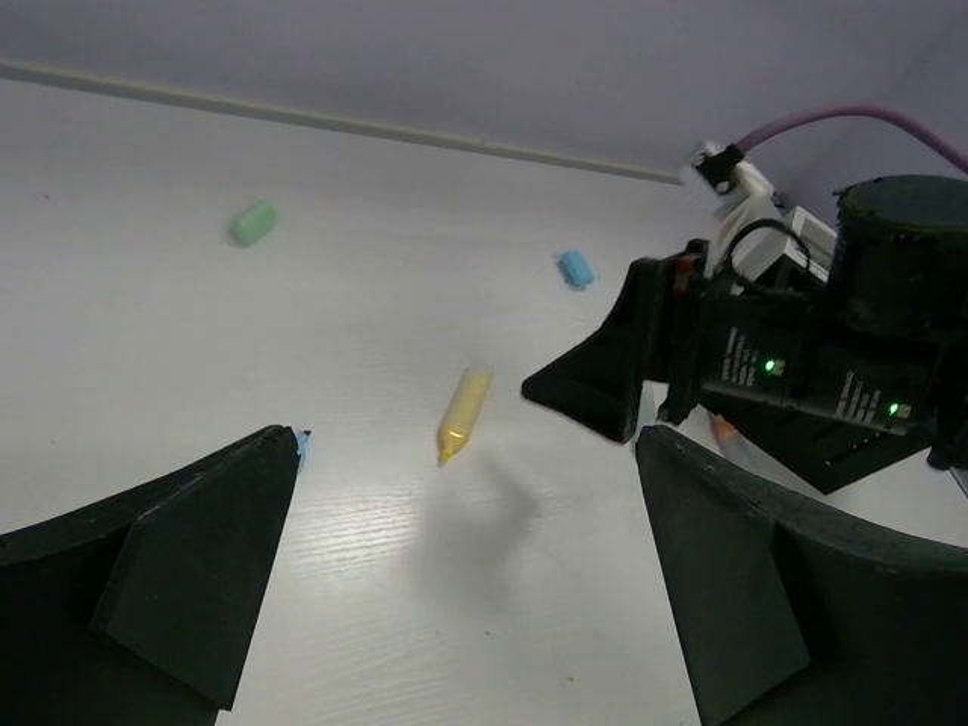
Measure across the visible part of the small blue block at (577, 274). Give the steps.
Physical span ≈ 4.5 cm
Edge pixels: (566, 251), (584, 288)
Span in pixels = √((584 - 566)² + (288 - 251)²) = 41 px
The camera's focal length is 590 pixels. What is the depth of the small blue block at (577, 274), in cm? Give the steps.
Distance = focal length × physical span / span in pixels = 590 × 4.5 / 41 = 64.8 cm
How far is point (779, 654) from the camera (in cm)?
7.7
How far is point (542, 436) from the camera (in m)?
0.506
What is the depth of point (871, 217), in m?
0.239
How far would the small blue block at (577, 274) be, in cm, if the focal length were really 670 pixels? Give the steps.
Distance = focal length × physical span / span in pixels = 670 × 4.5 / 41 = 73.5 cm
